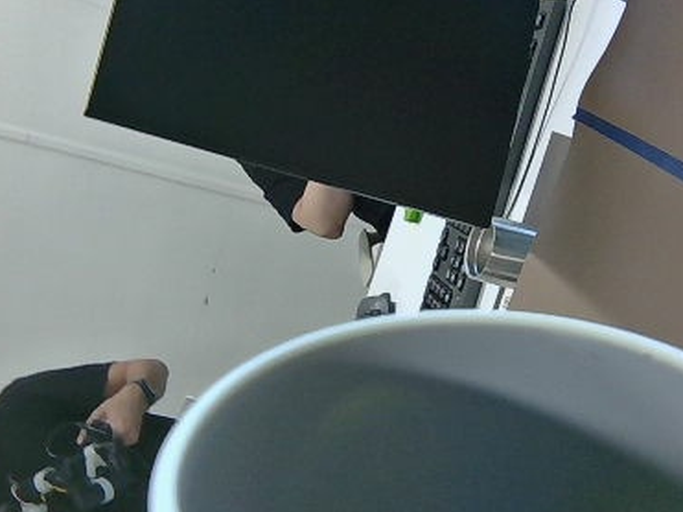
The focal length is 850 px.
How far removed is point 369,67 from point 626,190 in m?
0.21

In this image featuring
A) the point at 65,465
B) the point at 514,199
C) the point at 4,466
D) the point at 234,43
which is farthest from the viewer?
the point at 4,466

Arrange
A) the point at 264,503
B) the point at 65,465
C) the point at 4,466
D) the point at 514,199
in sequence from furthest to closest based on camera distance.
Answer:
the point at 4,466, the point at 65,465, the point at 514,199, the point at 264,503

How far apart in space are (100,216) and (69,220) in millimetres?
87

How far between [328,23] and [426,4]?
82 millimetres

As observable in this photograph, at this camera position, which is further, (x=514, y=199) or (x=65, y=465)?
(x=65, y=465)

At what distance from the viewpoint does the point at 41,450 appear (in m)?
1.87

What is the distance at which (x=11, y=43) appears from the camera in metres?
2.35

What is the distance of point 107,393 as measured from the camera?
1900 mm

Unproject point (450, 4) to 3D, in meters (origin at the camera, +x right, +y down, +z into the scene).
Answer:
(0.086, -0.198, 0.661)

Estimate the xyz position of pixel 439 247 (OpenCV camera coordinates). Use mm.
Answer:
(126, -11, 1096)

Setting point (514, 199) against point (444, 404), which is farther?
point (514, 199)

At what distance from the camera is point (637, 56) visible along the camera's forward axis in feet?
1.89

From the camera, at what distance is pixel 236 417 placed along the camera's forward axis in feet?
0.43

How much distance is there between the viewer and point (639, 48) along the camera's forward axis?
1.888 feet

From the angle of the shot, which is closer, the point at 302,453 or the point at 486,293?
the point at 302,453

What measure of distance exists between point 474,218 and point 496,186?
3.2 centimetres

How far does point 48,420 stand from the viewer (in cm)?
187.4

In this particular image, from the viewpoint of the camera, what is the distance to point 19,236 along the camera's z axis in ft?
8.27

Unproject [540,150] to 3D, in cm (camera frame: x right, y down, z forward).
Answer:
(21.8, -11.6, 92.1)

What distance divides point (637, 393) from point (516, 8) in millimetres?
596

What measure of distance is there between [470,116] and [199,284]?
81.51 inches

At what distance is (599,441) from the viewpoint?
0.472 ft
